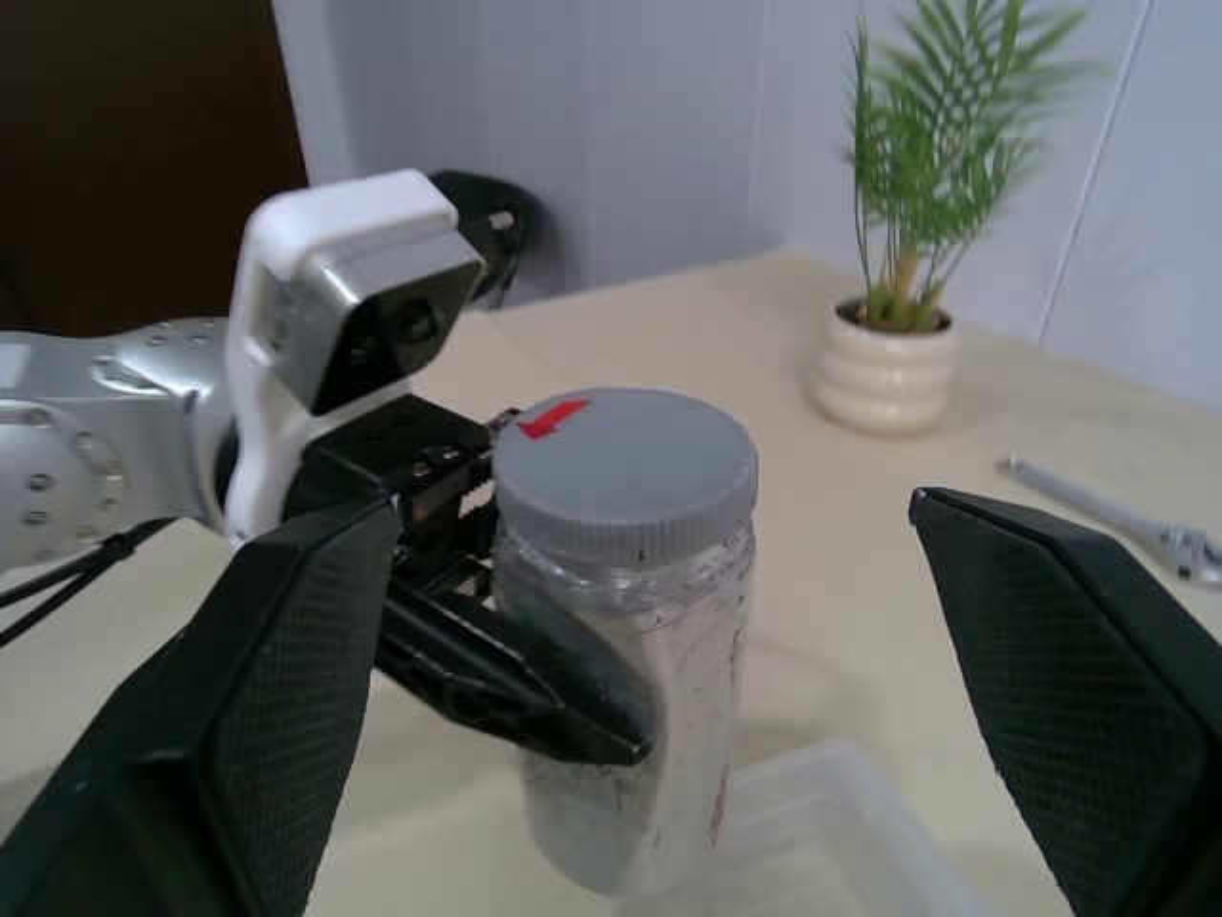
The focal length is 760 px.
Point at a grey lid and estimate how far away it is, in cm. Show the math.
Pixel: (638, 476)
Opposite edges: (495, 476), (757, 476)
Apparent size = 757 - 495 = 262 px
Real size: about 4.7 cm
Distance from the camera = focal length * real size / apparent size = 760 * 4.7 / 262 = 13.6 cm
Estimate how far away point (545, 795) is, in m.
0.17
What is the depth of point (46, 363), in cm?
21.0
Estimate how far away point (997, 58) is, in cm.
40.8
